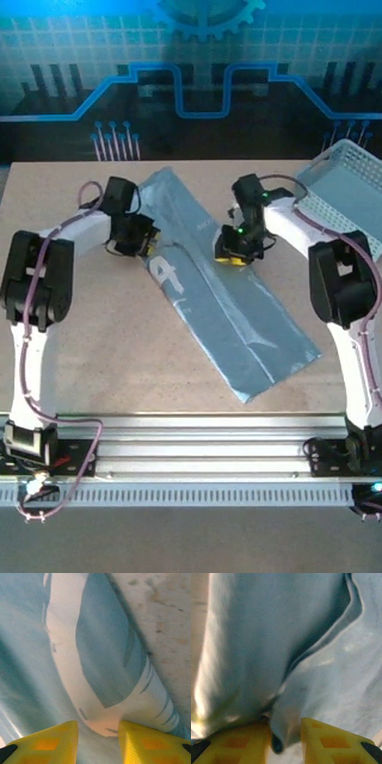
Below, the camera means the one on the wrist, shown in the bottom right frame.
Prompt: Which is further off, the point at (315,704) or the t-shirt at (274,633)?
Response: the point at (315,704)

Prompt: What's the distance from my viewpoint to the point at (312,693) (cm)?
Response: 9.3 cm

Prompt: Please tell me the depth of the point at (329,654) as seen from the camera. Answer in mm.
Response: 87 mm

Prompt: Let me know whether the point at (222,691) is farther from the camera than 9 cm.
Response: nope

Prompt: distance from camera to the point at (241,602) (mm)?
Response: 54 mm

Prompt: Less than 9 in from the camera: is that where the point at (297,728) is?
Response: yep

